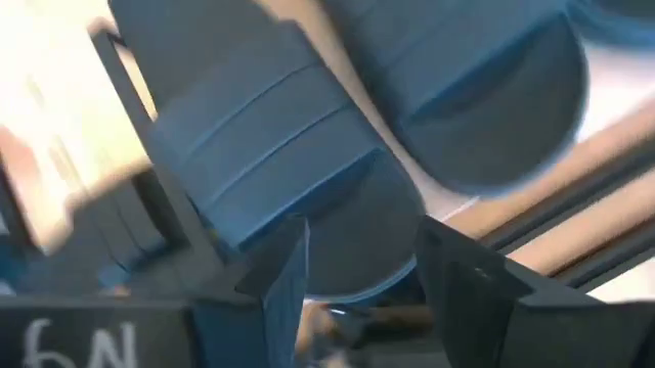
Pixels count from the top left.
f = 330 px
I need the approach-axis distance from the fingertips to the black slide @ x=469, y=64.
5.0 centimetres from the fingertips.
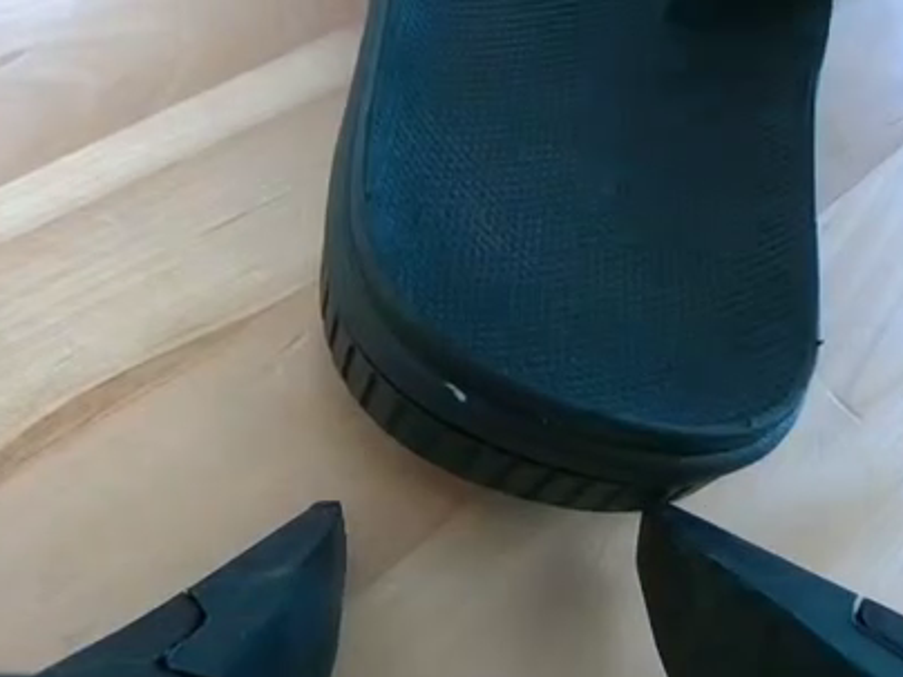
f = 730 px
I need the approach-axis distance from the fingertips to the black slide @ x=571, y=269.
1.0 centimetres from the fingertips.
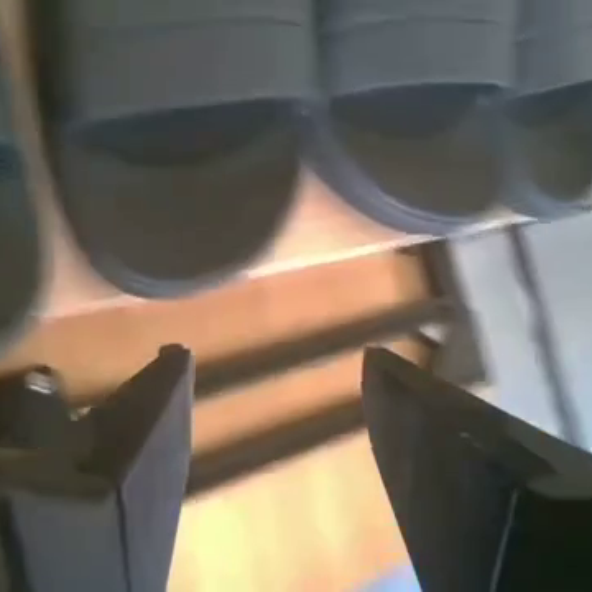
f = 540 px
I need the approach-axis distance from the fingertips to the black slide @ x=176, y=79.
6.9 centimetres from the fingertips.
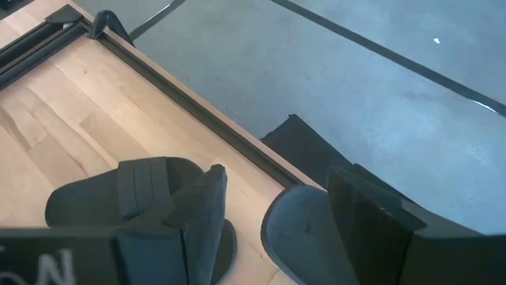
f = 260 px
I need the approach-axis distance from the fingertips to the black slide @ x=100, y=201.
22.8 centimetres from the fingertips.
